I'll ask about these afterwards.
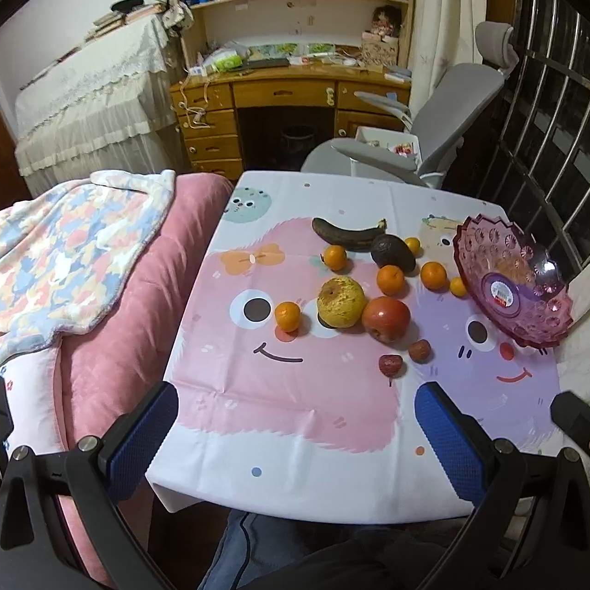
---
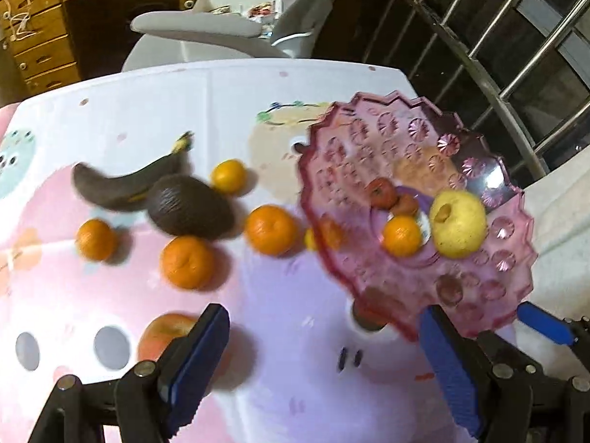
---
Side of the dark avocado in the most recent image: left.
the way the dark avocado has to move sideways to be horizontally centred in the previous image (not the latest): left.
